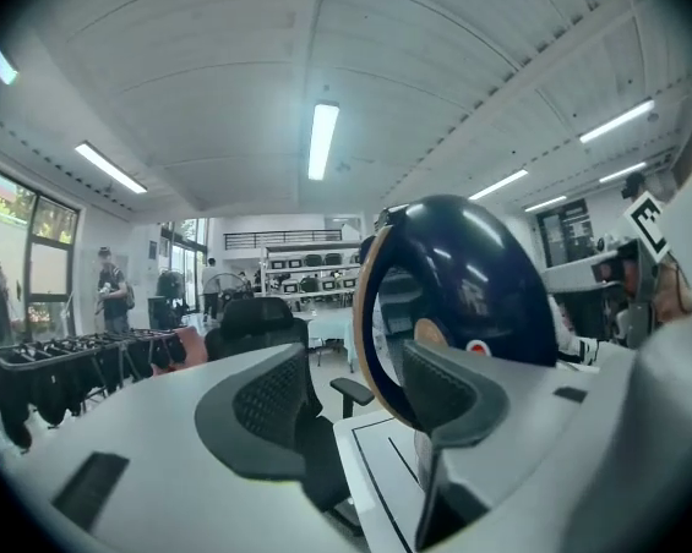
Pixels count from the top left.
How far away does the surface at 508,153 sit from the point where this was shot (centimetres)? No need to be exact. Around 192 centimetres
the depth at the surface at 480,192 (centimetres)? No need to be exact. Around 268 centimetres
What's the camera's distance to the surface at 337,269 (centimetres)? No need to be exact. Around 325 centimetres
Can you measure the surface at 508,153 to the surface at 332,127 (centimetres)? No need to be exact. Around 286 centimetres
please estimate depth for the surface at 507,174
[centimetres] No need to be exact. Around 251 centimetres
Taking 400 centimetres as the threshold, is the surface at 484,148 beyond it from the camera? No
